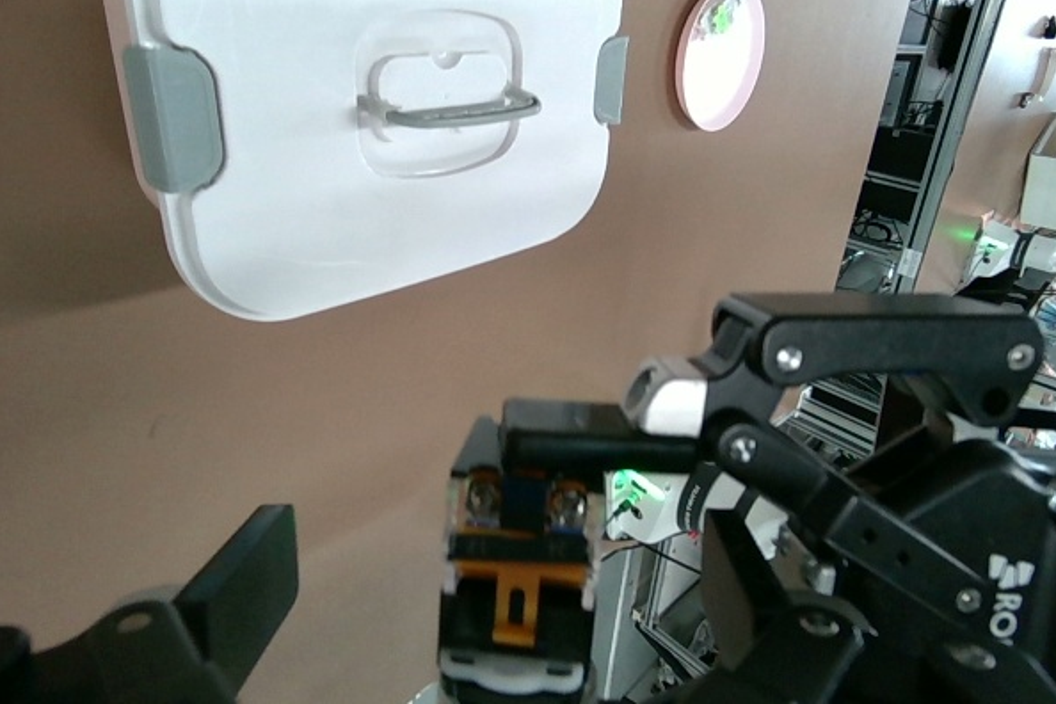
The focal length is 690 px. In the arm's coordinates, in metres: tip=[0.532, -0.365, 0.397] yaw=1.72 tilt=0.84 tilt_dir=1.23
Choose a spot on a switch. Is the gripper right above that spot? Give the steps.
Switch: pixel (520, 580)
Going straight down, the gripper lands at: (499, 545)
Offset right in the picture ~ -0.002 m
Offset up in the picture ~ -0.002 m
Picture right, in the arm's axes = (cos(yaw), sin(yaw)) = (cos(1.72), sin(1.72)) = (-0.149, 0.989)
Picture up, in the arm's axes = (-sin(yaw), cos(yaw)) = (-0.989, -0.149)
Move = offset right * picture right + offset up * picture up = -0.002 * (-0.149, 0.989) + (-0.002) * (-0.989, -0.149) = (0.002, -0.002) m
Target = tip + move = (0.532, -0.365) + (0.002, -0.002) = (0.534, -0.367) m
Distance to move = sqrt(0.002**2 + (-0.002)**2) = 0.003 m
Lined up (within 0.02 m)? 0.003 < 0.02, so yes
